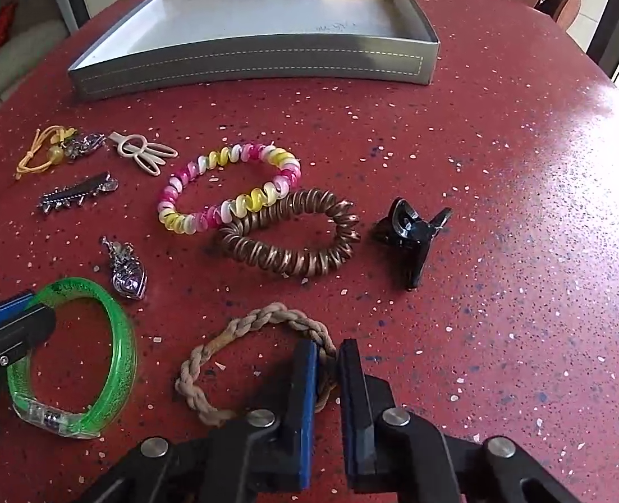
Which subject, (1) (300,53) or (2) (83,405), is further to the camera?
(1) (300,53)

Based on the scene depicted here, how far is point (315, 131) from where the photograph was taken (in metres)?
0.193

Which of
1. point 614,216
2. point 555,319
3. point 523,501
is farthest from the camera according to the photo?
point 614,216

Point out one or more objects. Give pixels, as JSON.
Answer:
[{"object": "brown coil band", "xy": [289, 241]}, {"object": "pink-yellow coil bracelet", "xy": [227, 190]}, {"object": "braided tan bracelet", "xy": [221, 347]}]

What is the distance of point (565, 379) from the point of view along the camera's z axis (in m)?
0.115

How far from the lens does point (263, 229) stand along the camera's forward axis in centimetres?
15.9

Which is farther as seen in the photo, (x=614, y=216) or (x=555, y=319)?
(x=614, y=216)

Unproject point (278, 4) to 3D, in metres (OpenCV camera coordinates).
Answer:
(-0.037, -0.271, 0.308)

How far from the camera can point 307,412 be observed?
0.081m

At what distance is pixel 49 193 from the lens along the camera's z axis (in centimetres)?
18.2

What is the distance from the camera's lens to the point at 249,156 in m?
0.175

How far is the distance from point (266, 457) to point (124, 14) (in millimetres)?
567

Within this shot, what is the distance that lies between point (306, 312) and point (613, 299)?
6.55 inches

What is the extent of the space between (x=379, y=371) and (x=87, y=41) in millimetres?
514

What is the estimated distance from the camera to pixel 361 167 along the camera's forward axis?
0.178 meters

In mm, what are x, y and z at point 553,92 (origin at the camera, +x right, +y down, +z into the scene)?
(218, -147, 231)

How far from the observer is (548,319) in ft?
0.429

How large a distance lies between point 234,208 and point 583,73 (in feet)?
1.356
